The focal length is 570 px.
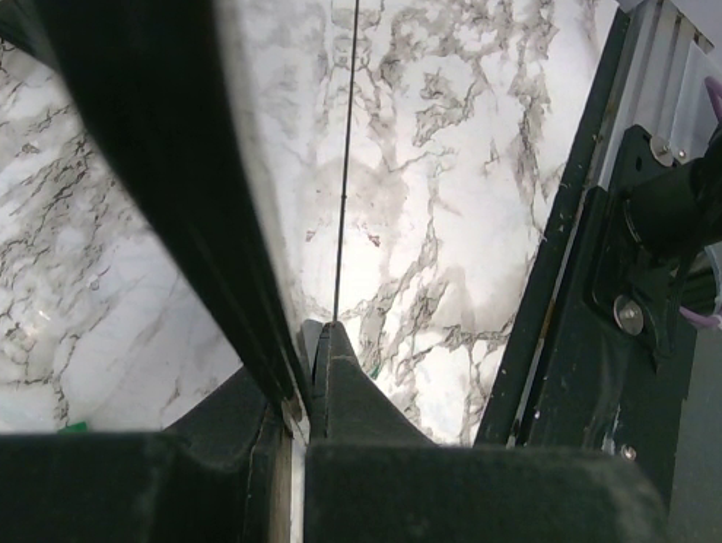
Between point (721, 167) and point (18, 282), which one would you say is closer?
point (18, 282)

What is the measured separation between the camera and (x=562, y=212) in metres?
0.44

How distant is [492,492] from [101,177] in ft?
0.90

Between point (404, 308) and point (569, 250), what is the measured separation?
0.16 m

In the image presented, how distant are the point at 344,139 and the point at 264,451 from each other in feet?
0.97

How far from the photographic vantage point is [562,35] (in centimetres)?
50.8

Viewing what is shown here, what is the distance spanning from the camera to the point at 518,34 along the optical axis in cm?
47.4

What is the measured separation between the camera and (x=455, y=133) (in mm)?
398

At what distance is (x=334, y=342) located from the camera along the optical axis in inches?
4.92

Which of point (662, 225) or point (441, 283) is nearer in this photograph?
point (441, 283)

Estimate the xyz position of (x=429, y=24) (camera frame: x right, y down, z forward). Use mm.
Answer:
(50, -183, 421)

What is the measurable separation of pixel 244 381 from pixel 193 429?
22mm

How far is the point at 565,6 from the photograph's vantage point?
525mm

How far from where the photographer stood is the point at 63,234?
9.81 inches

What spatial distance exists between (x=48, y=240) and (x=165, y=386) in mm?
83

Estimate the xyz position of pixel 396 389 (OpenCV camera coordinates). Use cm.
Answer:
(1.9, 6.4, 31.3)

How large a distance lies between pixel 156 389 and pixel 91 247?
0.233ft

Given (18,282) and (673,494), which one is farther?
(673,494)

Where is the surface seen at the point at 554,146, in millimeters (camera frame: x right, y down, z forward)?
(151, -98, 452)

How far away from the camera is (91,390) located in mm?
236

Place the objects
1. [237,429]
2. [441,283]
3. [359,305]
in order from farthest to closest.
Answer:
[441,283] > [359,305] > [237,429]

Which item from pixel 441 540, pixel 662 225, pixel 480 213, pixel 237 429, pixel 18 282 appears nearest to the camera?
pixel 441 540

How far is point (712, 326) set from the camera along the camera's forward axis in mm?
472
